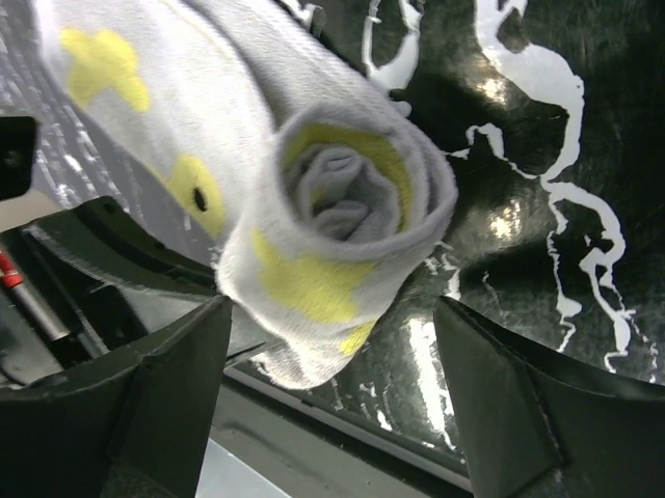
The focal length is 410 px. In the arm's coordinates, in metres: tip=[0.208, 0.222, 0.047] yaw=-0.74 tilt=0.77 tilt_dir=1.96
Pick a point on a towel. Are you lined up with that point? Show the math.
Towel: pixel (322, 194)
Going straight down, the gripper lands at: (331, 306)
Error right in the image ≈ -0.007 m
Error up in the image ≈ 0.041 m
Image right, in the arm's axes = (cos(yaw), sin(yaw)) = (cos(-0.74), sin(-0.74)) = (0.738, -0.674)
Image up, in the arm's axes = (-sin(yaw), cos(yaw)) = (0.674, 0.738)
Move = error right × image right + error up × image up = -0.007 × (0.738, -0.674) + 0.041 × (0.674, 0.738) = (0.022, 0.035) m
Goal = tip + move = (0.208, 0.222) + (0.022, 0.035) = (0.230, 0.257) m
Length of the move = √(0.022² + 0.035²) = 0.041 m
Lined up (within 0.02 m)? 0.041 ≥ 0.02, so no
